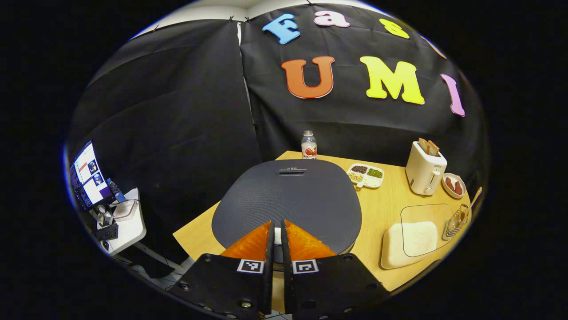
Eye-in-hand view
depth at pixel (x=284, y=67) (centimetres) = 62.6
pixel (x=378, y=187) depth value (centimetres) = 40.8
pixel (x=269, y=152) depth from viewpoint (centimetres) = 91.5
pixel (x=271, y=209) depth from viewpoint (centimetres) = 16.8
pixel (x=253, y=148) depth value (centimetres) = 96.2
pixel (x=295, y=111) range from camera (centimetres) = 70.9
